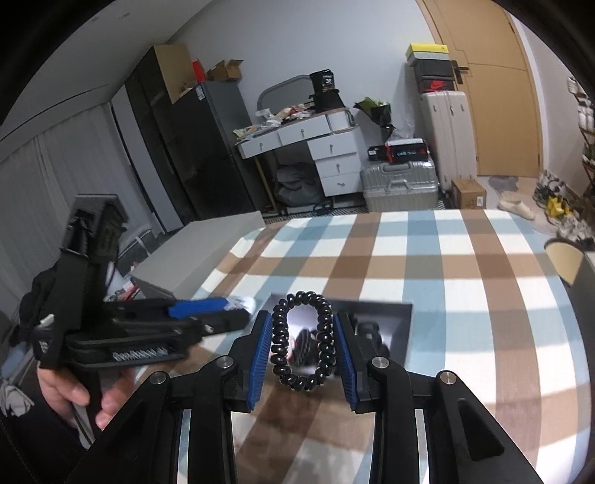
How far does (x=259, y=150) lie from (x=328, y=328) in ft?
6.087

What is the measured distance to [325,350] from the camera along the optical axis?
0.117m

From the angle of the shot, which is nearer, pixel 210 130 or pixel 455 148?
pixel 455 148

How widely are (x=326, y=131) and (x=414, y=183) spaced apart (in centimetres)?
69.8

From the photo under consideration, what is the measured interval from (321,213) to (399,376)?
1737mm

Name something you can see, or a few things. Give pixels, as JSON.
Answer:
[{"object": "black spiral hair tie", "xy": [302, 343]}]

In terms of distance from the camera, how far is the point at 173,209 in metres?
2.640

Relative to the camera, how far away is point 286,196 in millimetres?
1950

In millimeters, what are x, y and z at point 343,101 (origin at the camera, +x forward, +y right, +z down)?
(1600, 342, -1330)

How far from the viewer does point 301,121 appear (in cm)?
142.3

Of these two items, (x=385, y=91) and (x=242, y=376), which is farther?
(x=385, y=91)

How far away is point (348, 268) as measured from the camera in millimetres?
399

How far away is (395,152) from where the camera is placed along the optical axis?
114.3 centimetres

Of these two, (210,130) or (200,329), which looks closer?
(200,329)

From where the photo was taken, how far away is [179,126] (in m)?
1.763

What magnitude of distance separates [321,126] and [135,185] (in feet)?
9.080

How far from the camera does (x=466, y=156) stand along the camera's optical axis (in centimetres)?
109.4

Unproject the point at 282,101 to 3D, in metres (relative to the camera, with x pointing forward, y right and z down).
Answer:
(1.712, -0.190, -1.418)
